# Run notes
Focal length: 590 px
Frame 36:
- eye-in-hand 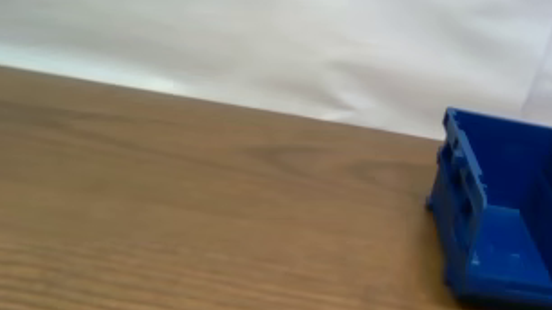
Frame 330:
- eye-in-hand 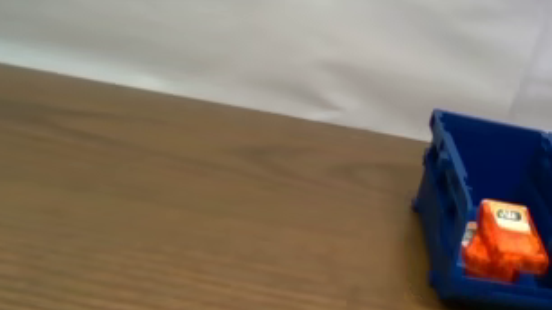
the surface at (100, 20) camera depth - 607 mm
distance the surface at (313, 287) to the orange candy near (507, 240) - 139 mm
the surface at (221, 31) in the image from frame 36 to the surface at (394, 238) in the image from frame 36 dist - 284 mm
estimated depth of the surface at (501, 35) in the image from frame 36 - 576 mm
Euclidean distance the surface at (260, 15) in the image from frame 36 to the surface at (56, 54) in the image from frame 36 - 213 mm
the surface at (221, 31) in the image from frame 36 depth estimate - 603 mm
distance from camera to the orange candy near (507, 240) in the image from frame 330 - 387 mm
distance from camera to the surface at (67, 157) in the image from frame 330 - 488 mm
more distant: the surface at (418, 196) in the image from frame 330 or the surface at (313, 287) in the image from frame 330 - The surface at (418, 196) in the image from frame 330
